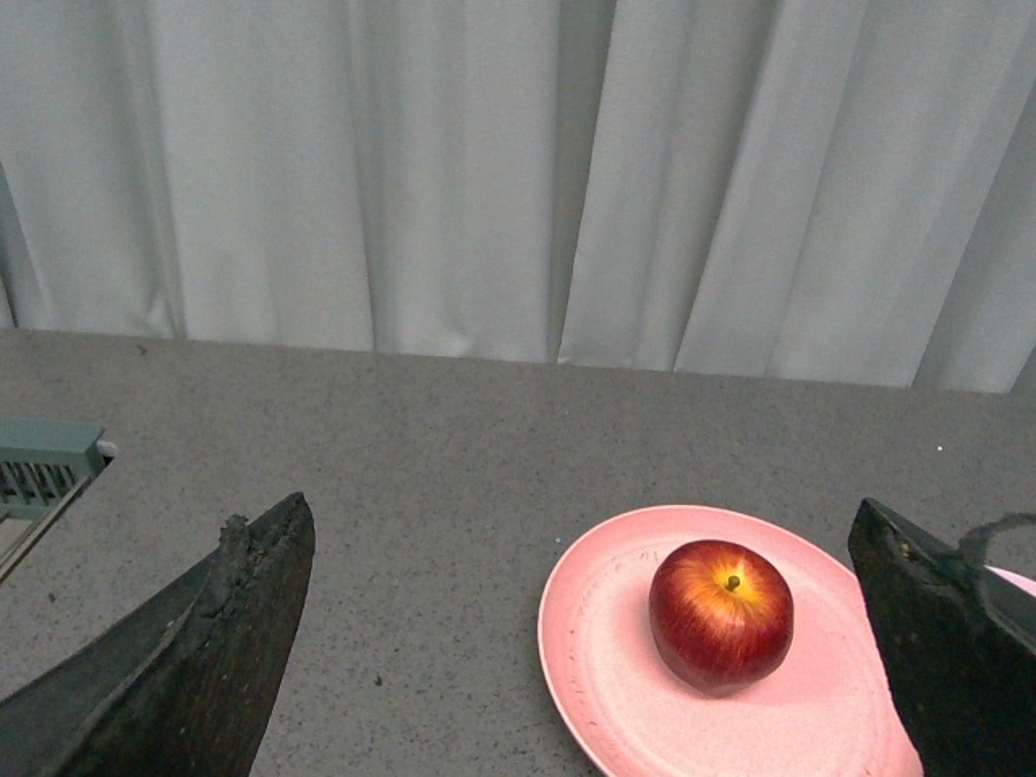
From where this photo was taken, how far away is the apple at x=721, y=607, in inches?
13.5 in.
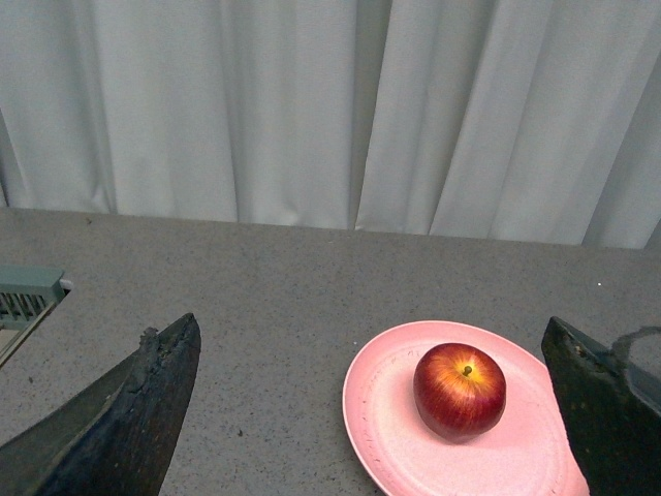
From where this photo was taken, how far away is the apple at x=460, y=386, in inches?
13.6 in.
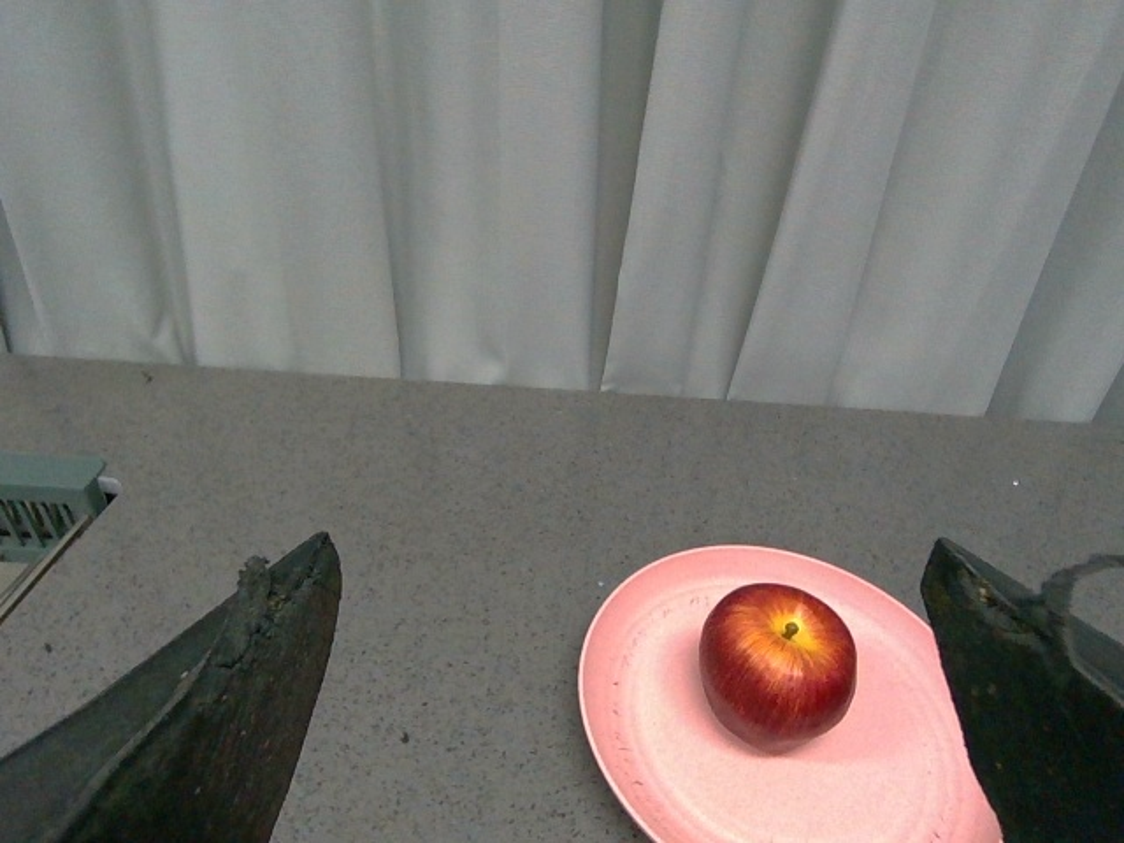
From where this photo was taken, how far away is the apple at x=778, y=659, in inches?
13.5 in.
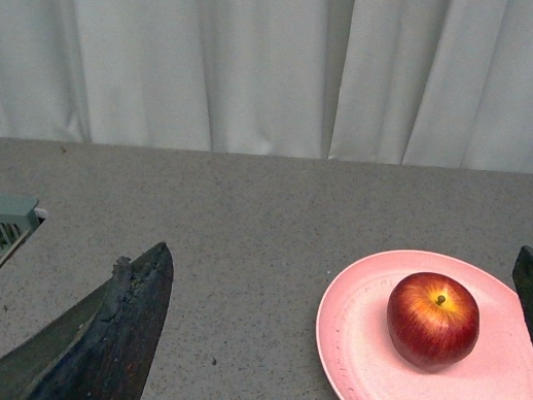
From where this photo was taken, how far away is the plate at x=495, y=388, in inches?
14.2 in.
